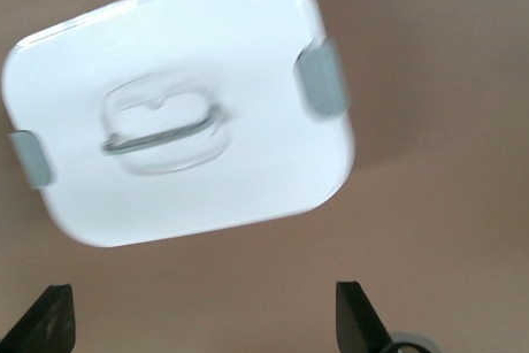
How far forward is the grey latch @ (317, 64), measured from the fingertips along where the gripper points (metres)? 0.234 m
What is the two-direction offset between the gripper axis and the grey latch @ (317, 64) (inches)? Right by 3.4 in, up by 3.5 in
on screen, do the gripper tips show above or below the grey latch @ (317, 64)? Below
